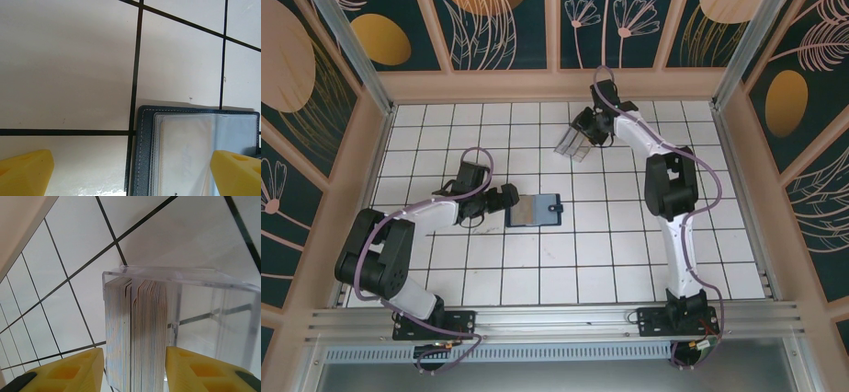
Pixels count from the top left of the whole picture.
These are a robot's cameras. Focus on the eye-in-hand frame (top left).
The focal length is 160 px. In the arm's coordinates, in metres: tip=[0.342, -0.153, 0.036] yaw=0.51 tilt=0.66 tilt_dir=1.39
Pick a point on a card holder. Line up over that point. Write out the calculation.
Card holder: at (196, 151)
Spot straight below the gripper: (115, 147)
Offset right in the image ≈ 0.069 m
Offset up in the image ≈ -0.010 m
Image right, in the arm's axes = (cos(yaw), sin(yaw)) = (cos(0.51), sin(0.51)) = (0.873, 0.488)
Image up, in the arm's axes = (-sin(yaw), cos(yaw)) = (-0.488, 0.873)
Move = offset right × image right + offset up × image up = 0.069 × (0.873, 0.488) + (-0.010) × (-0.488, 0.873) = (0.065, 0.025) m
Goal = tip + move = (0.342, -0.153) + (0.065, 0.025) = (0.407, -0.128) m
Length of the move = √(0.065² + 0.025²) = 0.070 m
Lined up to begin with (within 0.02 m)? 0.070 ≥ 0.02, so no
